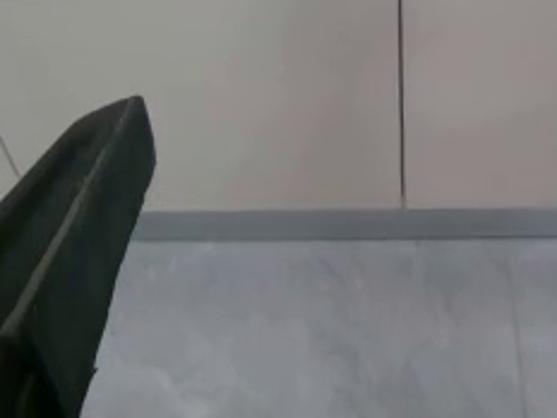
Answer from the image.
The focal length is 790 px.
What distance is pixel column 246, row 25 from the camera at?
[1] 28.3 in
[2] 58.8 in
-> 1
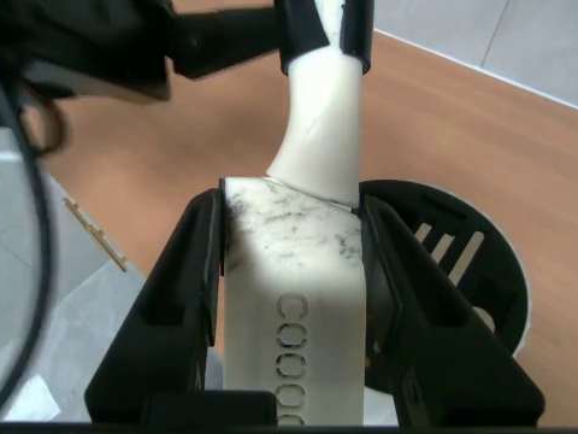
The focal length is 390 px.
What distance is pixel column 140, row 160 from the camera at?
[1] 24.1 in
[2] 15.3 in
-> 1
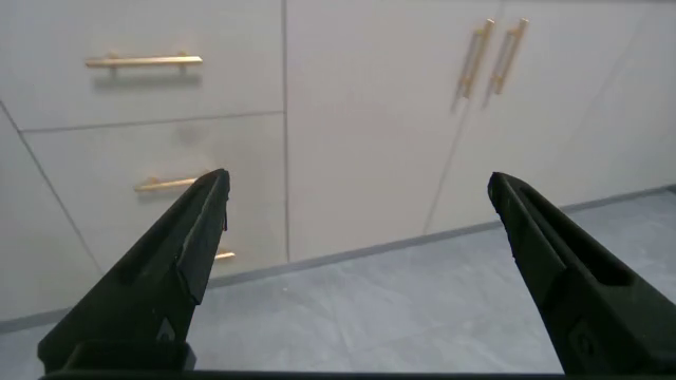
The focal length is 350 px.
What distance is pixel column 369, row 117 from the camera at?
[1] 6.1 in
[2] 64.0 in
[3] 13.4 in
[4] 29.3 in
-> 4
